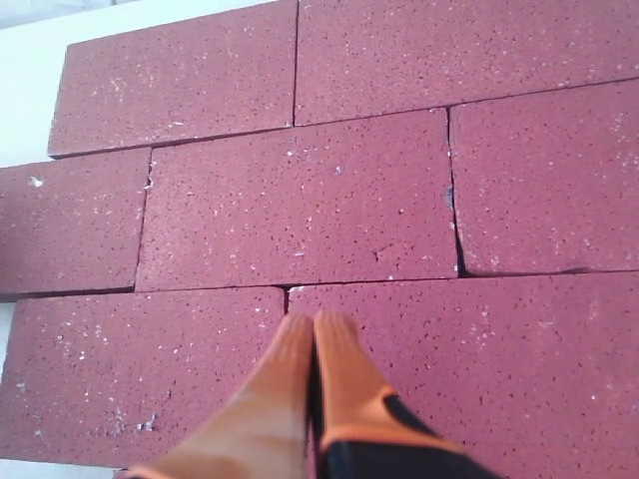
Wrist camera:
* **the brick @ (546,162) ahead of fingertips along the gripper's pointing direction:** 0.20 meters
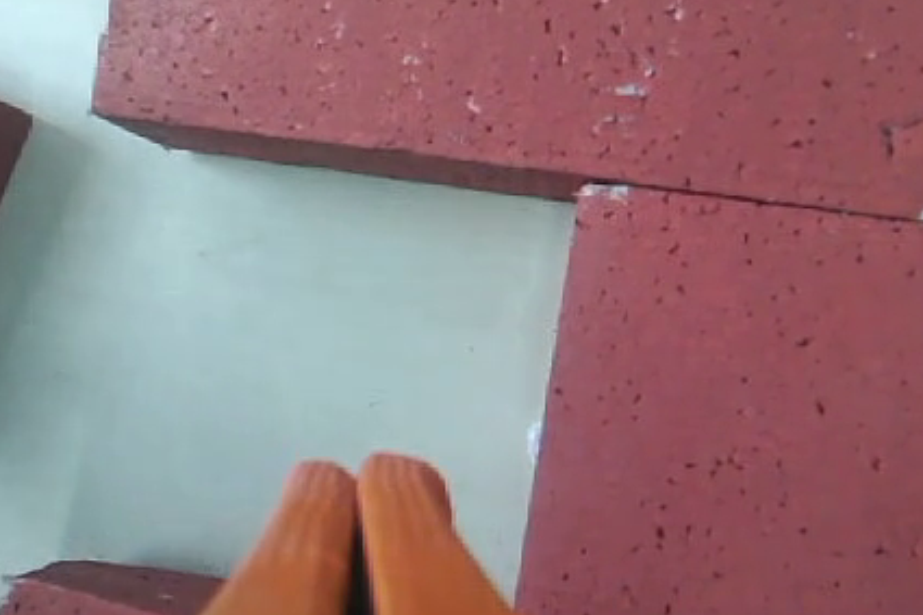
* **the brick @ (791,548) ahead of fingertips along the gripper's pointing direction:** 0.09 meters
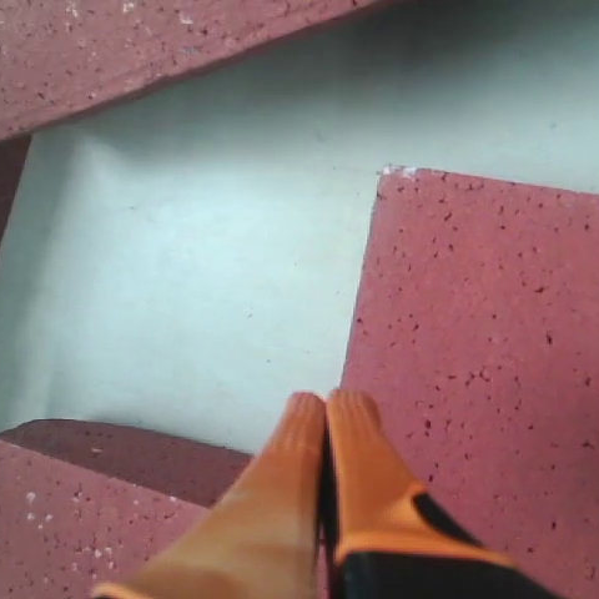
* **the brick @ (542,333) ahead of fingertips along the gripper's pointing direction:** 0.05 meters
